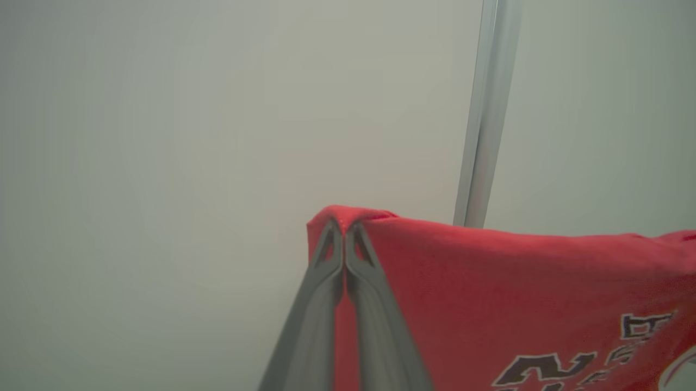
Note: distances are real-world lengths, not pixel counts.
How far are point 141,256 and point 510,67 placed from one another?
658mm

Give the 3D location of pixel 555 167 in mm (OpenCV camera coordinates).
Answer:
(442, -86, 560)

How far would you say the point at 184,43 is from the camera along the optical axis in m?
0.33

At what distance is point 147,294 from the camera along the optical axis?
0.41 metres

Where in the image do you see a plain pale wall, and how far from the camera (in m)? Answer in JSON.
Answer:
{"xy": [162, 136], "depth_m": 0.351}

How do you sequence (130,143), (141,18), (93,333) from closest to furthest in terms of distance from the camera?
(141,18)
(130,143)
(93,333)

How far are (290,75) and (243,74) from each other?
0.06 m

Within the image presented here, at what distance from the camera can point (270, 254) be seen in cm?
44.4

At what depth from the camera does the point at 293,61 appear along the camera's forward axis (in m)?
0.37

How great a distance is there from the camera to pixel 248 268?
44.0 cm

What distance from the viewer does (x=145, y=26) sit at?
1.012 ft

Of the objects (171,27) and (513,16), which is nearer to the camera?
(171,27)

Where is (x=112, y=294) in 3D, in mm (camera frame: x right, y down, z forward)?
(-356, 131, 390)

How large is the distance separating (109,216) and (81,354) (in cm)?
24.6

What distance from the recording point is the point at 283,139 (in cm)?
39.7

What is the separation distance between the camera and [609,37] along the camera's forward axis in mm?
460

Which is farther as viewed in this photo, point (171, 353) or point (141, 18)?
point (171, 353)

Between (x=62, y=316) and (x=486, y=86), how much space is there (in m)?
0.77
